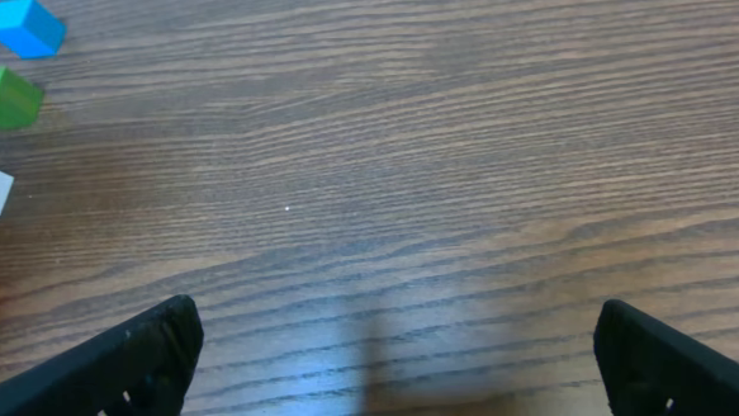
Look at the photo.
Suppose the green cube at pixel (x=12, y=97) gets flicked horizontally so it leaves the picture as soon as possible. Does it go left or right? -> Left.
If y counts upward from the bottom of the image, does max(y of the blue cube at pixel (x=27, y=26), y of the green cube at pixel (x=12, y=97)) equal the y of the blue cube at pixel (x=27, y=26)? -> Yes.
